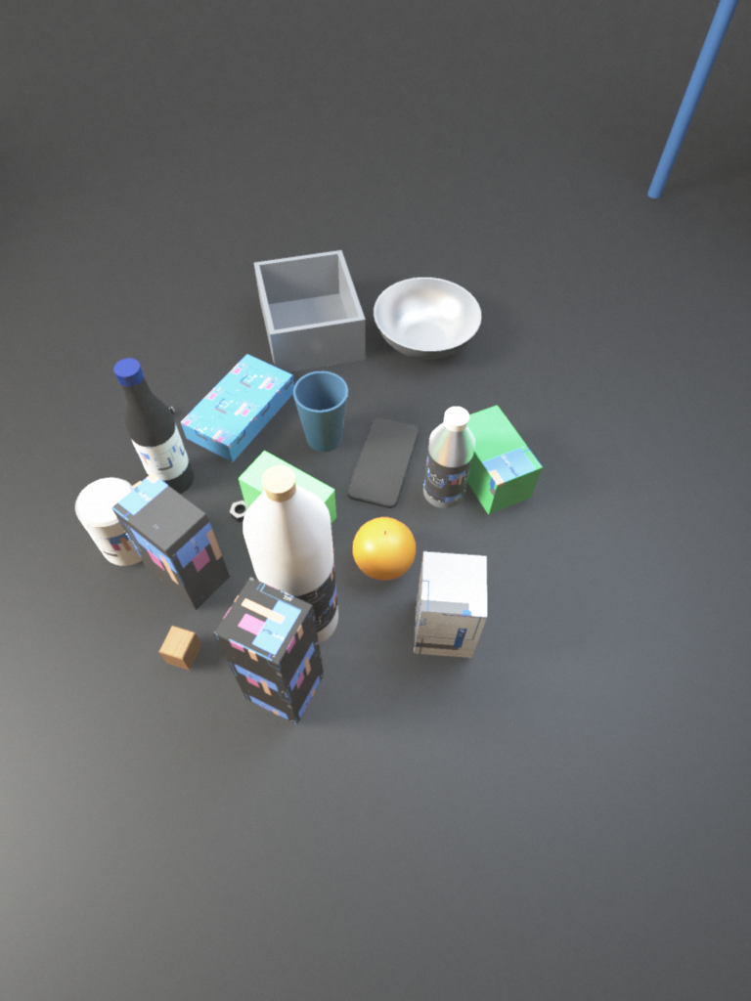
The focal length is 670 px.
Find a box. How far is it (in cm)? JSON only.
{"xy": [500, 461], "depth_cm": 91.9}
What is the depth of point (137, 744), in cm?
78.3
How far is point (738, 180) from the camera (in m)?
1.431
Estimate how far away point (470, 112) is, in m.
1.570
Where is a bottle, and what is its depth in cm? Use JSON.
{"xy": [449, 459], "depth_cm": 87.0}
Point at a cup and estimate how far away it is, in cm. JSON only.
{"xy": [321, 398], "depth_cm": 100.3}
